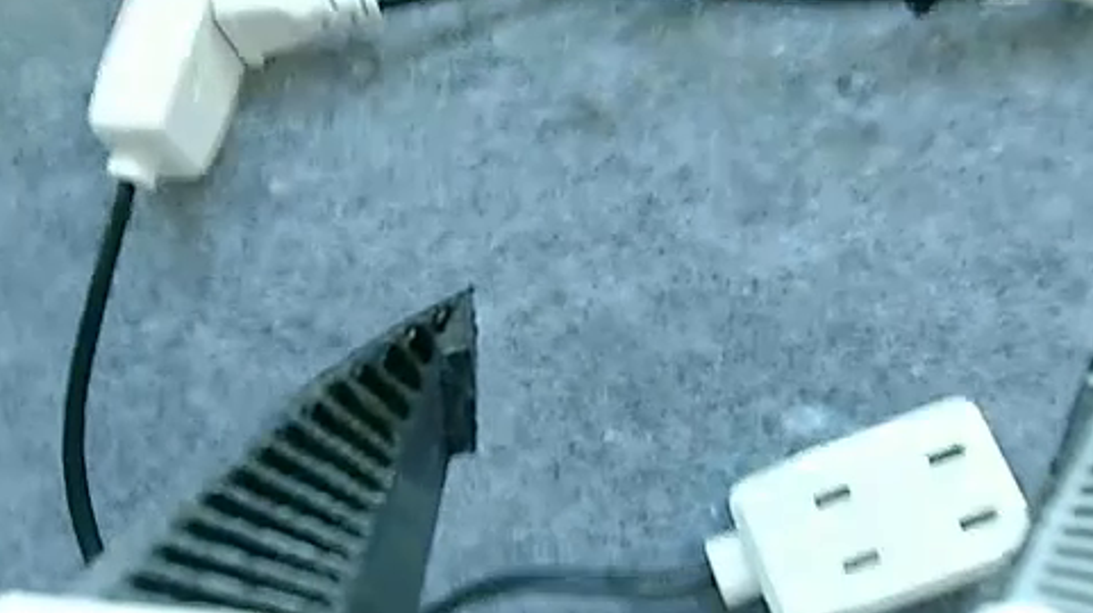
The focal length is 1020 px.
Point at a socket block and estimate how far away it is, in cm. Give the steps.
Location: (871, 509)
Opposite edges: (714, 580), (1009, 472)
Size in pixels = √((1009 − 714)² + (580 − 472)²) = 314 px
Physical size ≈ 5.6 cm
Depth = focal length × physical size / size in pixels = 1020 × 5.6 / 314 = 18.2 cm
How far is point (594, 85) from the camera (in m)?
0.229
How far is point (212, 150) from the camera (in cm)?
24.3
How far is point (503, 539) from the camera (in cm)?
20.7
